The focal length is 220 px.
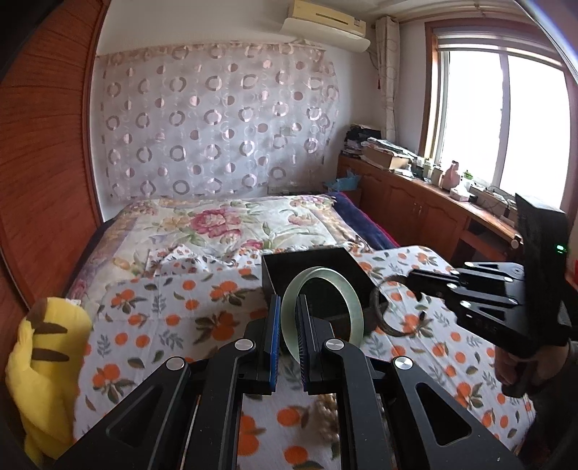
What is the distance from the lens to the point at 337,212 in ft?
4.385

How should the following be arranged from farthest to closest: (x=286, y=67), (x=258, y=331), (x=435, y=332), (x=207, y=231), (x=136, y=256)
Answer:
(x=286, y=67) → (x=207, y=231) → (x=136, y=256) → (x=435, y=332) → (x=258, y=331)

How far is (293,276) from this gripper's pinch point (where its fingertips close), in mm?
195

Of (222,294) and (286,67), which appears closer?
(222,294)

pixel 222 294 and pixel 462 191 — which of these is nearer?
pixel 222 294

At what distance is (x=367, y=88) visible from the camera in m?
1.855

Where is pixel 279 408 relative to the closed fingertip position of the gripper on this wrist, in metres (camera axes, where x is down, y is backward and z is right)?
(0.126, -0.047, -0.009)

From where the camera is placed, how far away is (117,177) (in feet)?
5.058

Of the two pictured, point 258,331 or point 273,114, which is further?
point 273,114

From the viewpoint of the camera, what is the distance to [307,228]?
3.616ft

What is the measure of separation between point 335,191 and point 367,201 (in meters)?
0.312

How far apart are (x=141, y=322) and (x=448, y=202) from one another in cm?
155.1

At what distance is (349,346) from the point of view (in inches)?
2.96

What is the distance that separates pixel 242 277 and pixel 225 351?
27.5cm

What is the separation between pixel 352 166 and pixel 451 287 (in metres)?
2.093

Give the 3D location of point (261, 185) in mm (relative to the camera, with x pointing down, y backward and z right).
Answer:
(-592, -2119, -270)

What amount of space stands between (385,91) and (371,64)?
0.503 metres

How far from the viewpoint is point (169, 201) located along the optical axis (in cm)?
123.8

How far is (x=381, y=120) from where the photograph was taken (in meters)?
1.868

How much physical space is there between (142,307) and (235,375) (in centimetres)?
28.2

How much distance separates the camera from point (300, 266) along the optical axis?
0.324 meters

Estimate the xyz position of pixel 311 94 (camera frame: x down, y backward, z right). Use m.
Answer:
(-1.443, -1.757, 0.220)

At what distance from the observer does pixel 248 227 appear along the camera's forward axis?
107.5 cm

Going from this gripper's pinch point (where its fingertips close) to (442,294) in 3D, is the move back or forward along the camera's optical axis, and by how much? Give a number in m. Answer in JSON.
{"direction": "forward", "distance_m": 0.025}

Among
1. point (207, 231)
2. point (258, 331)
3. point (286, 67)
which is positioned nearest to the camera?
point (258, 331)

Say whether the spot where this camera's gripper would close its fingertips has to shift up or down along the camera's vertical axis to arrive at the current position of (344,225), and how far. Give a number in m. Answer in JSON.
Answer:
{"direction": "up", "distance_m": 0.146}

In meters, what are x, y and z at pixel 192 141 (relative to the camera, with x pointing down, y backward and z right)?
(-0.923, -1.674, -0.844)
